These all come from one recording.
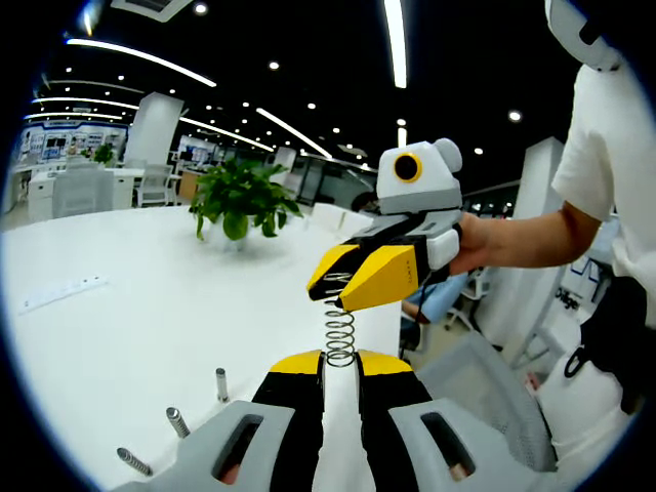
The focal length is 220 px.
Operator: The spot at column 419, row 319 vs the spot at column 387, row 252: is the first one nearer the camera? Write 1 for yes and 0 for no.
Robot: 0
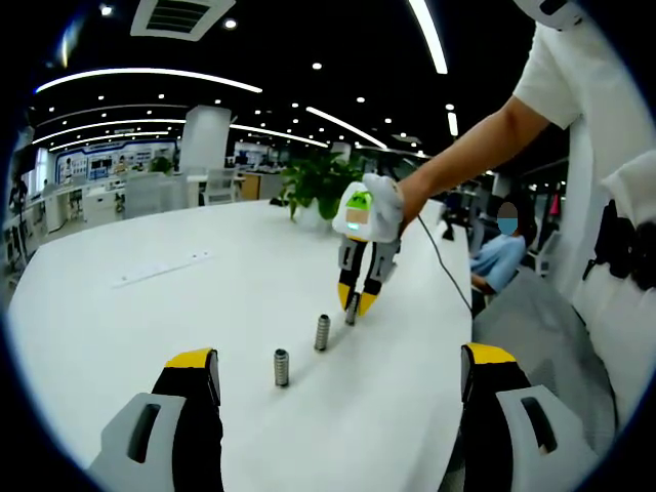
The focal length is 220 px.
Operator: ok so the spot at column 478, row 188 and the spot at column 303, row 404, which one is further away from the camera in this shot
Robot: spot at column 478, row 188
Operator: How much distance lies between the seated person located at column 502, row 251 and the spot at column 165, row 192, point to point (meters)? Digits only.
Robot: 1.94
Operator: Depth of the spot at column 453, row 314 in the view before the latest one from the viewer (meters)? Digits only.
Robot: 2.33
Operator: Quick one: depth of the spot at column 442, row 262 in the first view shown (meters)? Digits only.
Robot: 0.13
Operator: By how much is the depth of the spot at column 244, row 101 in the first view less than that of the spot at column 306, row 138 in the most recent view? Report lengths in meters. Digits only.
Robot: 1.74
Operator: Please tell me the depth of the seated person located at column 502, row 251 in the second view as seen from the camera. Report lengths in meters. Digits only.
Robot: 0.85
